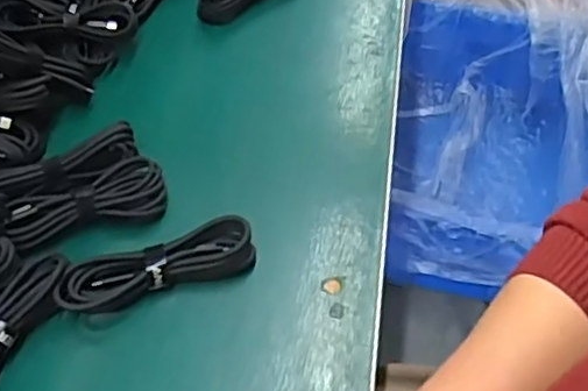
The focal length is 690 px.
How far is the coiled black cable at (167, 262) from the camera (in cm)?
41.7
